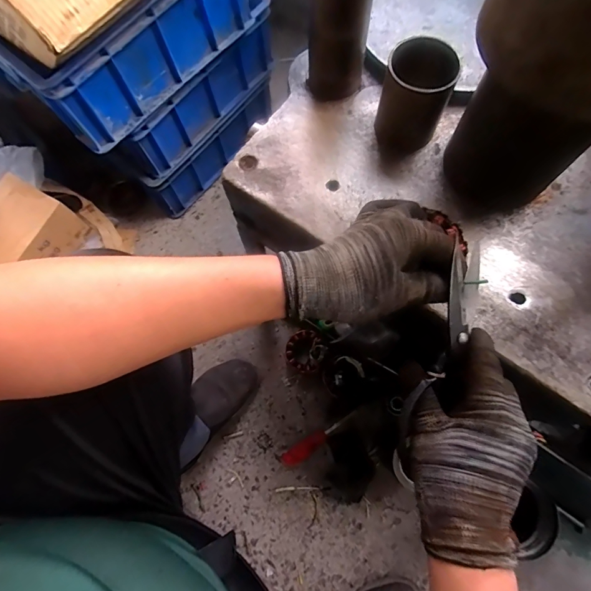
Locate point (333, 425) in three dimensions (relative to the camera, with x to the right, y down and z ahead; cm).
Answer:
(7.6, 26.1, 74.8)

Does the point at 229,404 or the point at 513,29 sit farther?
the point at 229,404

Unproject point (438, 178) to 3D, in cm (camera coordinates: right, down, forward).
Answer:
(16.1, -13.2, 42.0)

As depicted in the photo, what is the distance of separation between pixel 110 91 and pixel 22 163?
9.44 inches

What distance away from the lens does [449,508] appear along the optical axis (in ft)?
0.876

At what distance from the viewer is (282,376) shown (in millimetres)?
796

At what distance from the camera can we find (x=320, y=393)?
776mm

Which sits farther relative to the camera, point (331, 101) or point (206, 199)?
point (206, 199)

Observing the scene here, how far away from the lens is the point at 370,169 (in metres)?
0.426

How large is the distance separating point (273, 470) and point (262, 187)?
57.3 centimetres

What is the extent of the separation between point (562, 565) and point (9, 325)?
95.8 cm

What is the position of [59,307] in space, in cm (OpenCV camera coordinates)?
(-16.0, 0.8, 25.2)

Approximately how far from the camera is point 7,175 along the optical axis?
2.095ft

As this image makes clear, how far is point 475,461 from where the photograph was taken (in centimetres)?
26.6

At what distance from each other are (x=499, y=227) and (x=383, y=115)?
17.8 centimetres

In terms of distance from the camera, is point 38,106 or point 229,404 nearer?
point 229,404

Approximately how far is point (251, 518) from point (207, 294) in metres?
0.624

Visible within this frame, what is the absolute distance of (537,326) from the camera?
14.45 inches

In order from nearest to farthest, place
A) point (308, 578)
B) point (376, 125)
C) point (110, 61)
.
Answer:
1. point (376, 125)
2. point (110, 61)
3. point (308, 578)

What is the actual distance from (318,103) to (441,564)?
1.547 ft

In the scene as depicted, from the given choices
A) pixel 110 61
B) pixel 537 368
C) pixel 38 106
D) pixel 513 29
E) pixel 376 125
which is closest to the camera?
pixel 513 29

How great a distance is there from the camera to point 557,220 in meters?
0.399

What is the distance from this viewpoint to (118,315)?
26.1 centimetres
